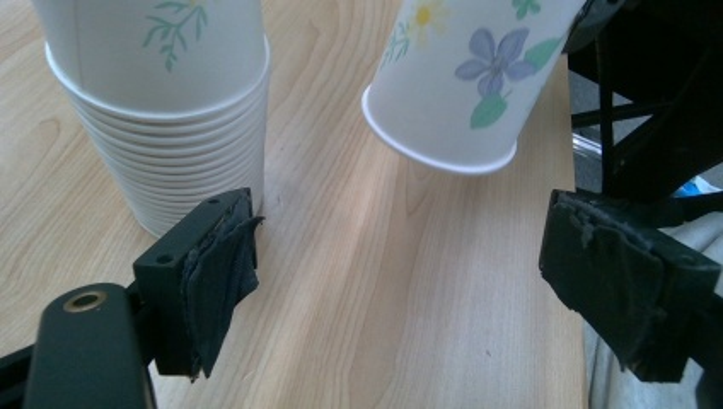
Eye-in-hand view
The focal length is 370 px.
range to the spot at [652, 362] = 0.070 metres
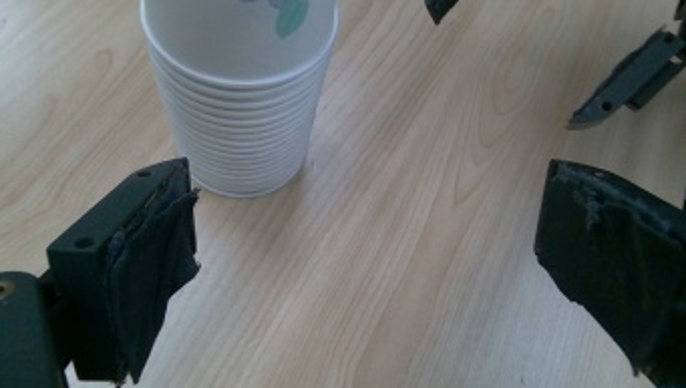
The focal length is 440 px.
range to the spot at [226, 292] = 0.208 metres
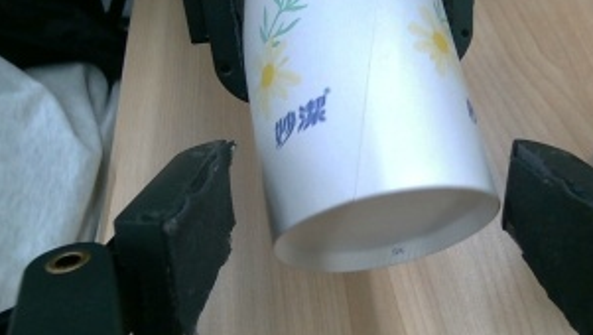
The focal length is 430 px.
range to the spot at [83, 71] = 0.304 metres
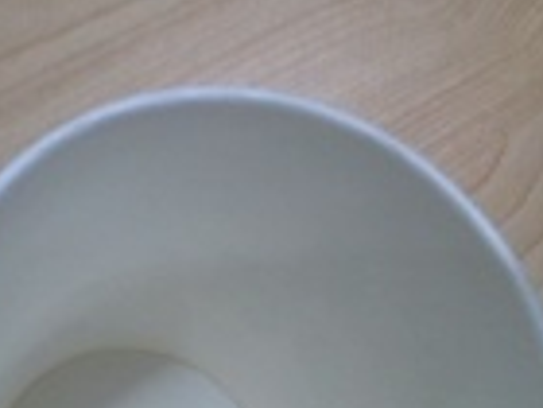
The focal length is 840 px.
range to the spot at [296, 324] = 0.121 metres
